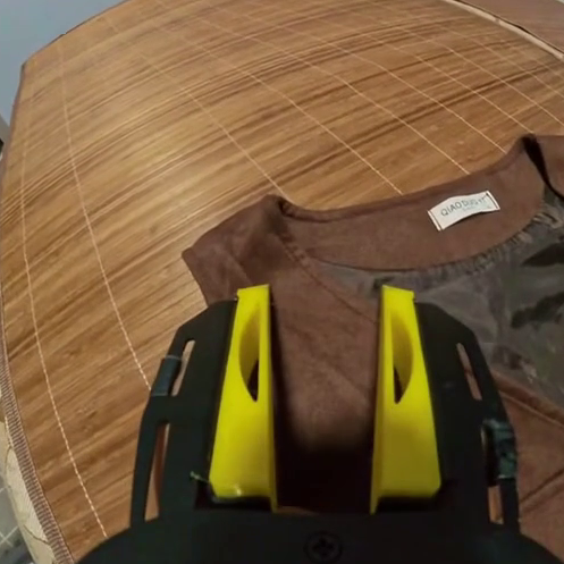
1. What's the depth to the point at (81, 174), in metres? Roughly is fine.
0.30 metres
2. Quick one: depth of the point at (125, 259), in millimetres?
233 millimetres
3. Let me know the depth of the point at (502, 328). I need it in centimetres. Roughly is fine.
17 centimetres
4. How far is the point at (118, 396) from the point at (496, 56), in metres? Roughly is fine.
0.59 metres
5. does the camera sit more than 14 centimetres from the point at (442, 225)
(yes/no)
yes
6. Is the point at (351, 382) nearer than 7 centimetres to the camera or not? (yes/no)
no
